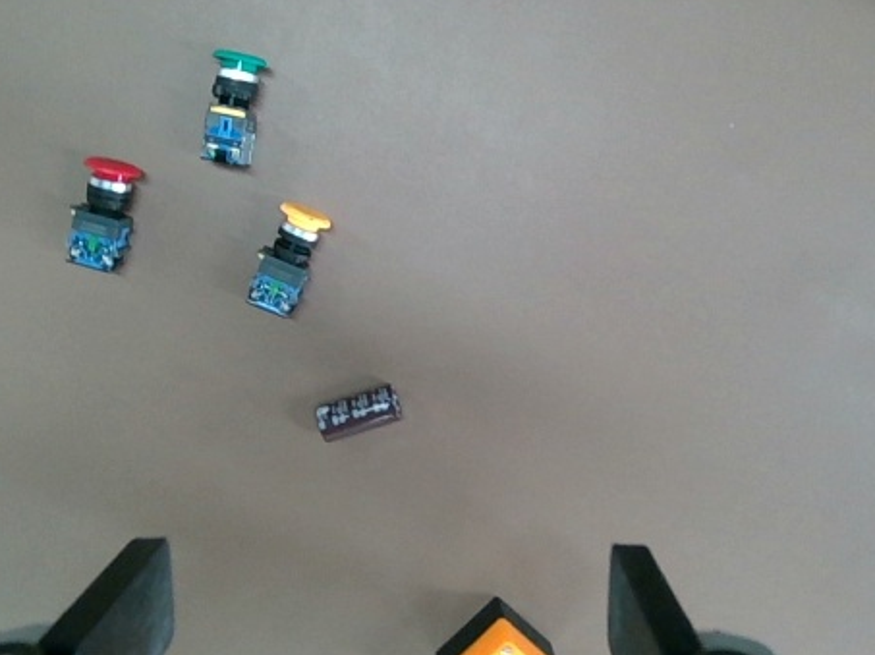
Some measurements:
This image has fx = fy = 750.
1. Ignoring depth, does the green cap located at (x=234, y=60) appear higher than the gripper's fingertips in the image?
yes
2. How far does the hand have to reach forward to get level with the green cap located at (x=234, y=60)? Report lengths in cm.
38 cm
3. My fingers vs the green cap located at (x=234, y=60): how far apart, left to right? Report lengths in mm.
135 mm left
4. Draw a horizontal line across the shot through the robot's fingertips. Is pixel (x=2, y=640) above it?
no
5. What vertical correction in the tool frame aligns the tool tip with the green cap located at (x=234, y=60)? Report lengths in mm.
178 mm up
